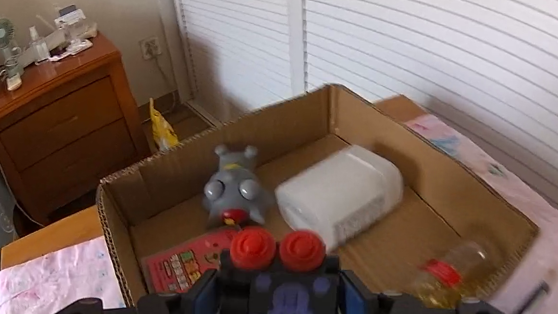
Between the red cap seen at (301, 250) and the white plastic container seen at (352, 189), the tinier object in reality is the red cap.
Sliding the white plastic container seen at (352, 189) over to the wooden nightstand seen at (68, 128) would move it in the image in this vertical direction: up.
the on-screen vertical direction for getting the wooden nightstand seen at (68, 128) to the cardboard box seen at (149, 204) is down
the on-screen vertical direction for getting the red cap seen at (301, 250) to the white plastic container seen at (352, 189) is up
